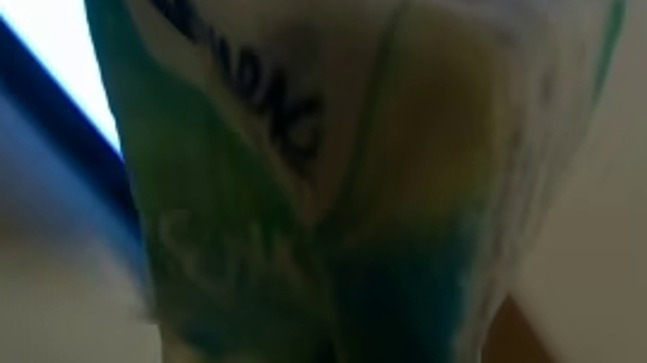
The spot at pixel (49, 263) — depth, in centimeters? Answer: 11.4 cm
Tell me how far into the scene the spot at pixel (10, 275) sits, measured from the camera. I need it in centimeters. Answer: 11.5 cm
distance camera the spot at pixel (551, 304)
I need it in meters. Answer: 0.315 m
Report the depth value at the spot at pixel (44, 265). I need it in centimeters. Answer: 11.4 cm
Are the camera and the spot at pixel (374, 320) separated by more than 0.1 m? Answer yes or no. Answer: no
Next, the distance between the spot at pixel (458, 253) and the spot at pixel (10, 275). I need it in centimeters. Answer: 7.3 cm
